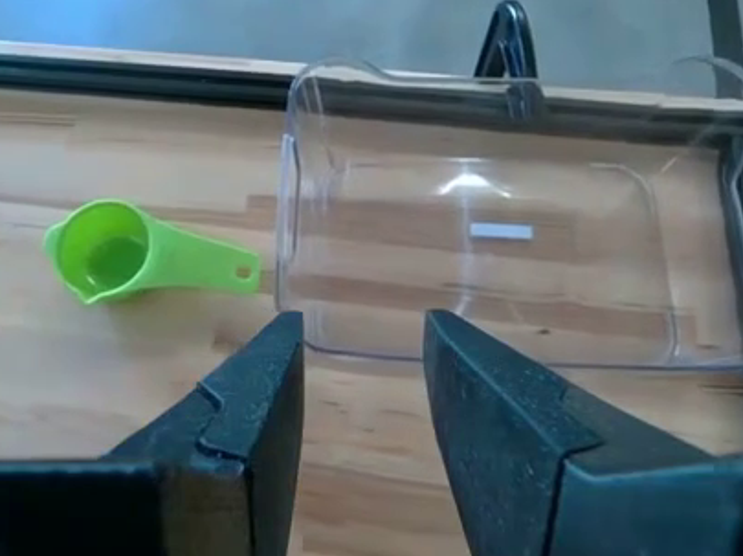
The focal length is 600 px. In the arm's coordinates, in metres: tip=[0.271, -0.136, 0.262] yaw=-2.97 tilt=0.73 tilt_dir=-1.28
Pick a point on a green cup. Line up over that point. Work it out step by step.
Green cup: pixel (107, 250)
Where the gripper would land: (383, 423)
Offset right in the picture ≈ -0.183 m
Offset up in the picture ≈ 0.114 m
Picture right, in the arm's axes = (cos(yaw), sin(yaw)) = (cos(-2.97), sin(-2.97)) = (-0.985, -0.171)
Picture up, in the arm's axes = (-sin(yaw), cos(yaw)) = (0.171, -0.985)
Move = offset right * picture right + offset up * picture up = -0.183 * (-0.985, -0.171) + 0.114 * (0.171, -0.985) = (0.200, -0.081) m
Target = tip + move = (0.271, -0.136) + (0.200, -0.081) = (0.471, -0.217) m
Distance to move = sqrt(0.200^2 + (-0.081)^2) = 0.216 m
Lined up to begin with (within 0.02 m)? 0.216 >= 0.02, so no
